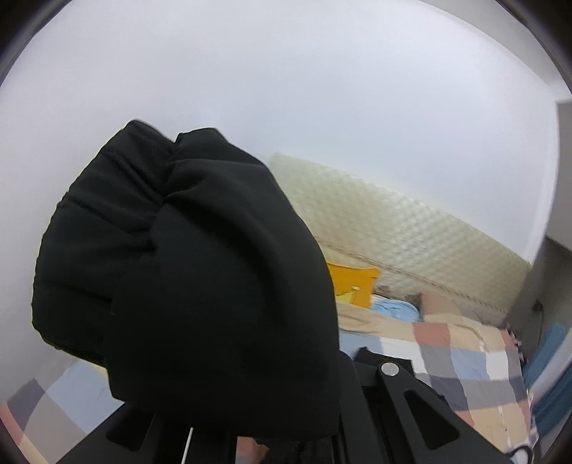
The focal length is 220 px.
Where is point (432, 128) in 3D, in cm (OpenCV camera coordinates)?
(75.9, -61.7, 79.3)

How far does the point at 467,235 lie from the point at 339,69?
1.094 metres

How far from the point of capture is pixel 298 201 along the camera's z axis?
106.3 centimetres

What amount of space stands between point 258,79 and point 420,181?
3.501ft

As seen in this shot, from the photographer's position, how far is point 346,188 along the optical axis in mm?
980

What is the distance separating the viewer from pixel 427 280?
94.8 cm

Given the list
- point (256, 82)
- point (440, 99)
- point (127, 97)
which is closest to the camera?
point (127, 97)

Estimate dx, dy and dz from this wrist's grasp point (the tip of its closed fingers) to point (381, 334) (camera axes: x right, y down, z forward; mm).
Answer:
(380, 290, 606)

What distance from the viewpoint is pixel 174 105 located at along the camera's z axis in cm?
82.8

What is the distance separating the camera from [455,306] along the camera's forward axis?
88.6 cm

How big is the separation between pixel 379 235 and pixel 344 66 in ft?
3.057

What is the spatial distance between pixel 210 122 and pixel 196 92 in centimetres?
24.1

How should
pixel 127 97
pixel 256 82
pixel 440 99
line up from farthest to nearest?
pixel 256 82
pixel 440 99
pixel 127 97

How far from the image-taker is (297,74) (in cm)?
92.1

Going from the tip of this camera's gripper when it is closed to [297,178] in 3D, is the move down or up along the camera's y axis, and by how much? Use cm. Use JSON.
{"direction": "up", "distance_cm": 38.3}

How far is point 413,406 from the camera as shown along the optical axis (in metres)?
0.051

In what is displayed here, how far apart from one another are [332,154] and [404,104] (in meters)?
0.495

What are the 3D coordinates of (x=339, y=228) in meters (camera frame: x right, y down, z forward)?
(0.271, -0.103, 1.032)

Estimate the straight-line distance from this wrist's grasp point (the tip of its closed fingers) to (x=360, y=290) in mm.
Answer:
821

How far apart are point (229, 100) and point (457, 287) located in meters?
1.697

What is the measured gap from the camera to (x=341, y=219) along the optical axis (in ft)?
3.339

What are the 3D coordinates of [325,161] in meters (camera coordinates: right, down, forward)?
(0.217, -0.451, 1.049)

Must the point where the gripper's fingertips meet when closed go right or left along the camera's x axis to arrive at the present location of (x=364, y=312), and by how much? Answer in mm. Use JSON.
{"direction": "right", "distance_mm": 314}

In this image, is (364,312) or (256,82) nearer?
(364,312)

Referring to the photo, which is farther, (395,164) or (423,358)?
(395,164)

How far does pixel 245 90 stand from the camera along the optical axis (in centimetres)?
103.9
